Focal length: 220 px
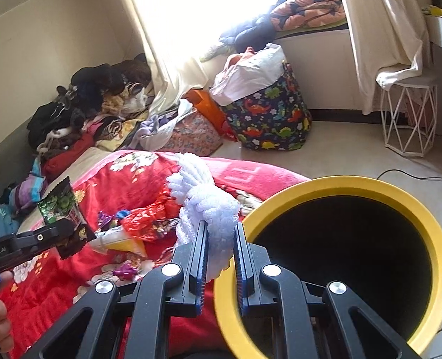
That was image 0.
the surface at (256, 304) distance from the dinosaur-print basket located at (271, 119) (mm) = 1209
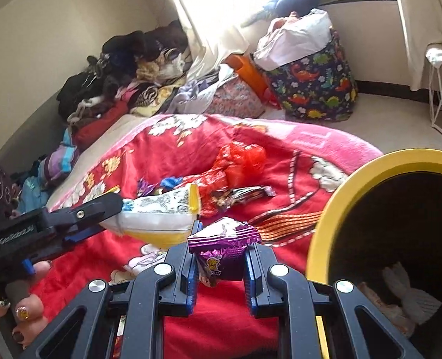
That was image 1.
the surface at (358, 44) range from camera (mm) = 938
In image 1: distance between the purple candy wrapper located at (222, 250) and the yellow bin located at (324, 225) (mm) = 136
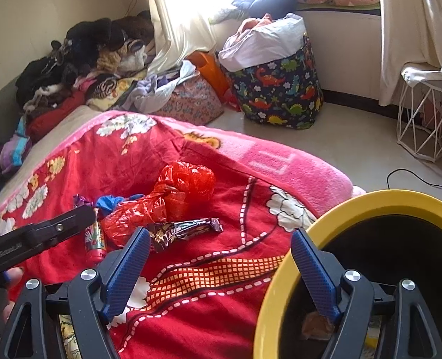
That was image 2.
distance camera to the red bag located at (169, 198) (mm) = 247
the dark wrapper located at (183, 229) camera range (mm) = 227
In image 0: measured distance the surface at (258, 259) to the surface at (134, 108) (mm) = 1921
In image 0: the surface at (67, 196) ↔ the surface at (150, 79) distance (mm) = 1903
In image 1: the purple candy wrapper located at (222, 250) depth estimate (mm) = 88
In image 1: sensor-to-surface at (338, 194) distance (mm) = 199
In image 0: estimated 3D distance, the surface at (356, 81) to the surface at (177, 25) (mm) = 1525
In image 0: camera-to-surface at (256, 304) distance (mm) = 63
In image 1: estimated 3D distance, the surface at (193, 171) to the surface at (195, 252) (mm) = 318
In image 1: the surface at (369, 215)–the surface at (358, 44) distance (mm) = 1321
